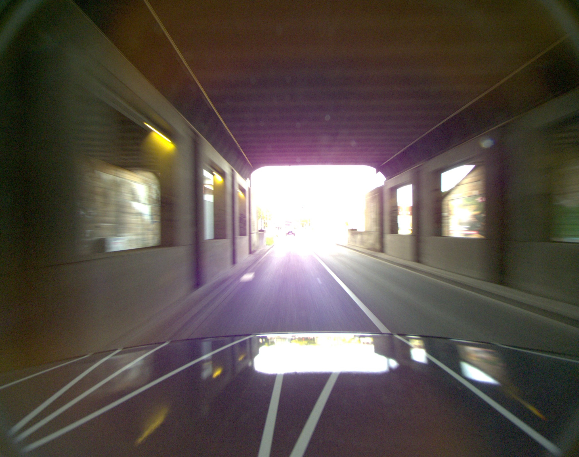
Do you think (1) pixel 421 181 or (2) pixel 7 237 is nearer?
(2) pixel 7 237

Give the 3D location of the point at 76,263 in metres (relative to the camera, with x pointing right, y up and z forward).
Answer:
(-2.27, -0.35, 2.15)

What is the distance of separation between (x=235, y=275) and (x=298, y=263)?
3.36m

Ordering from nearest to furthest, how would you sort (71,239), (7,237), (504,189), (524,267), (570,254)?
(7,237)
(71,239)
(570,254)
(524,267)
(504,189)

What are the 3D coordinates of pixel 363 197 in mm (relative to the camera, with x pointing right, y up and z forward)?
(4972, 2257, 13794)

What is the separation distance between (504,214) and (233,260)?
27.0ft

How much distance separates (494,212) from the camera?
16.3ft

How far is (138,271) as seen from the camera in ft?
9.93

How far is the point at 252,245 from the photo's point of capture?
38.2 ft

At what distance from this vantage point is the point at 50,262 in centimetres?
195

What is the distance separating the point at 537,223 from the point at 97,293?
7443 millimetres

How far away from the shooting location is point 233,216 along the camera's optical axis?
26.7ft

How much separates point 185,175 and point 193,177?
36 centimetres

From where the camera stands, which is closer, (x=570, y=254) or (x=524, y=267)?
(x=570, y=254)

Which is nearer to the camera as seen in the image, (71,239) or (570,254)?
(71,239)

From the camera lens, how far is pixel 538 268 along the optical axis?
4.06 m

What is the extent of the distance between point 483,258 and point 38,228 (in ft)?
26.7

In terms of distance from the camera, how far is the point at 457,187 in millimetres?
13739

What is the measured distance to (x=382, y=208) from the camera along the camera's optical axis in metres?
11.2

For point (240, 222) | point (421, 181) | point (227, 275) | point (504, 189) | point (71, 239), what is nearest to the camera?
point (71, 239)

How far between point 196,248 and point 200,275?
67 cm

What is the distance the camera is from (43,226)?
1934 millimetres

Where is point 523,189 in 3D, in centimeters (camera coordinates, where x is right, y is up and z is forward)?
(504, 90, 441)
